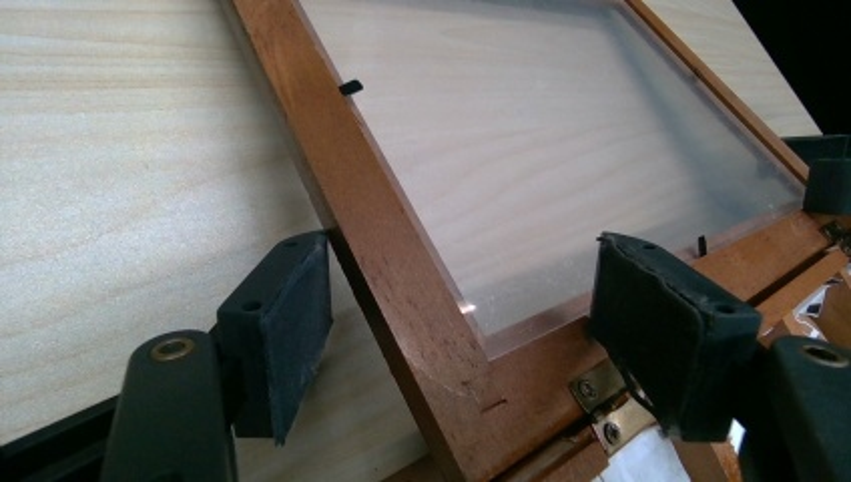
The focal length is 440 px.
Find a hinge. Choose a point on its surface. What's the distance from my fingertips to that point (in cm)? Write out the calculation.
Where the fingertips would meet: at (462, 270), depth ≈ 11.4 cm
Hinge: at (619, 414), depth ≈ 9.3 cm
Ahead = object depth - fingertip depth = 9.3 - 11.4 = -2.1 cm
Right of the fingertips ≈ 3.2 cm
Down from the fingertips ≈ 3.0 cm
Distance = sqrt(ahead^2 + right^2 + down^2) = sqrt((-2.1)^2 + 3.2^2 + 3.0^2) = 4.9 cm
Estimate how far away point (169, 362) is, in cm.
6.0
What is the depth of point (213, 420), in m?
0.050
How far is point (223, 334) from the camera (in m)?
0.064
